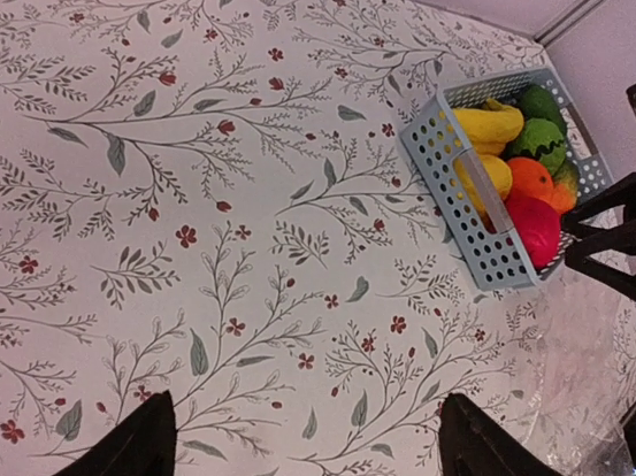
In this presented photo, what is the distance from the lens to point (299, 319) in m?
0.31

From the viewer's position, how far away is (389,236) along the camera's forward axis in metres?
0.36

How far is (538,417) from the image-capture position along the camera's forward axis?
38.3 centimetres

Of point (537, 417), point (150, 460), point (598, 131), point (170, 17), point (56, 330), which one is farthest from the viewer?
point (598, 131)

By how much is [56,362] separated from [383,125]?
1.217 feet

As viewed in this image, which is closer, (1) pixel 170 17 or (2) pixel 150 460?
(2) pixel 150 460

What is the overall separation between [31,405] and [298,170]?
0.29m

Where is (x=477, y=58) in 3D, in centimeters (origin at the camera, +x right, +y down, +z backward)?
(24.5, -27.0, -51.9)

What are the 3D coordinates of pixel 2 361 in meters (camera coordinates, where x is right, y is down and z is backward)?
(-0.225, 0.093, -0.210)

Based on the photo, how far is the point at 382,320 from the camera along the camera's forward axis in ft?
1.10

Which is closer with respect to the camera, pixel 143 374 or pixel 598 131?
pixel 143 374

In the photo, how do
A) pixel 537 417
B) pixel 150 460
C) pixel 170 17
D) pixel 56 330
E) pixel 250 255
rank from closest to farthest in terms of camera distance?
pixel 150 460 → pixel 56 330 → pixel 250 255 → pixel 170 17 → pixel 537 417

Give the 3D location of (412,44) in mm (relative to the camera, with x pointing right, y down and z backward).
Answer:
(126, -254, -463)

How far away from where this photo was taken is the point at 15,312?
0.731ft

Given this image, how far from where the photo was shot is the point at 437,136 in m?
0.35

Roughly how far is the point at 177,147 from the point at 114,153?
0.176ft

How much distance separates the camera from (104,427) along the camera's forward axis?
0.751ft

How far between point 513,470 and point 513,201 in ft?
1.14

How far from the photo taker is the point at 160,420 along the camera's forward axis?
0.279ft

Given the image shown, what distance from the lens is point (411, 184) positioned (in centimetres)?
39.0

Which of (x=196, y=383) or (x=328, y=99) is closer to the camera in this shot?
(x=196, y=383)

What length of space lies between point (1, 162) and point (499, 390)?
51.7 cm

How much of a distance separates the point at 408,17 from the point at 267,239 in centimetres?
38.9
